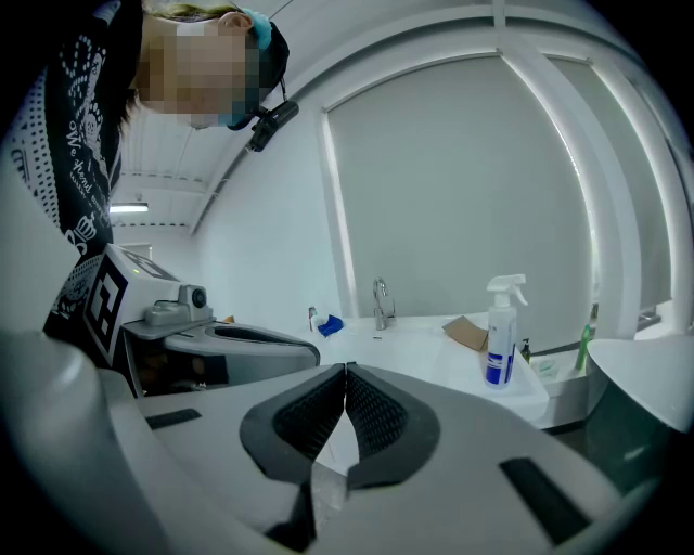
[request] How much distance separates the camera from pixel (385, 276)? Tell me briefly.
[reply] The camera is 97.6 cm from pixel (385, 276).
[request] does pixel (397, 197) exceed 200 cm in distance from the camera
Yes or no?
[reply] No
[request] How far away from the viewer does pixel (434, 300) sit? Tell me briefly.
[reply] 84.3 cm or so.
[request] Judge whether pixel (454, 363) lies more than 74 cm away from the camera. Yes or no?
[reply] No
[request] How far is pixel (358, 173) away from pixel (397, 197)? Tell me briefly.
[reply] Around 34.1 cm, point to point.
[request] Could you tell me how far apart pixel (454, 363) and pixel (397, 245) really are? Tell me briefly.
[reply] That's roughly 69.3 cm.
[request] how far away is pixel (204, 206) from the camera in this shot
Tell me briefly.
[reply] Estimated at 216.0 cm.
